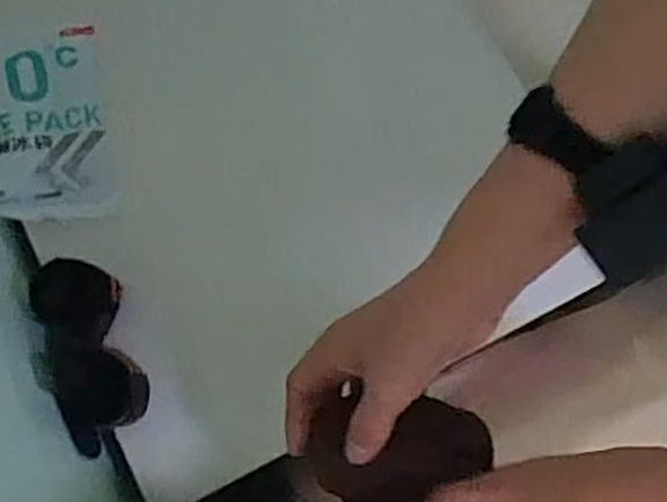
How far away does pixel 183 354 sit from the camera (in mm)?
573

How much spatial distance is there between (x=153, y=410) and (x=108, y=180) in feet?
0.583

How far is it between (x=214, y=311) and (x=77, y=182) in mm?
143

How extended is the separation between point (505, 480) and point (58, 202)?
1.217ft

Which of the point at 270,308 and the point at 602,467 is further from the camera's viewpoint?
the point at 270,308

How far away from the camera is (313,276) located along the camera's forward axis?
659 mm

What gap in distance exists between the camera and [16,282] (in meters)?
0.537

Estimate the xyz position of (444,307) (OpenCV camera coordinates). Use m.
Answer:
(0.051, 0.026, 0.365)

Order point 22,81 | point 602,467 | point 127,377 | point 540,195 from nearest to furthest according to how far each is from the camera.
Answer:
point 540,195 < point 602,467 < point 127,377 < point 22,81

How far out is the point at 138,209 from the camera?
599 millimetres

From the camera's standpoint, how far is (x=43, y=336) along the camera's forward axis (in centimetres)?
52.9

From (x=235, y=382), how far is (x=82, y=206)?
175mm

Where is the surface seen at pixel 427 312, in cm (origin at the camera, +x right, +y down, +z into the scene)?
(4.4, 2.9, 36.7)

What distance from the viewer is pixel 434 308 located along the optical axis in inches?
14.41

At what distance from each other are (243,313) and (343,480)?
193 millimetres

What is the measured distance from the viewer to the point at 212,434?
0.556 m

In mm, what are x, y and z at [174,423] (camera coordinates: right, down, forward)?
(-114, 123, 551)

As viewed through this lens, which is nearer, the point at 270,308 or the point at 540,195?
the point at 540,195

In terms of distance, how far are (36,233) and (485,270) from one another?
35.5 cm

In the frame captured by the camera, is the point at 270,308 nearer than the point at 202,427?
No

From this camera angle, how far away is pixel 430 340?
0.368 meters

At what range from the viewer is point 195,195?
632 mm

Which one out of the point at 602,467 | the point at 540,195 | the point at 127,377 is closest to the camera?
the point at 540,195
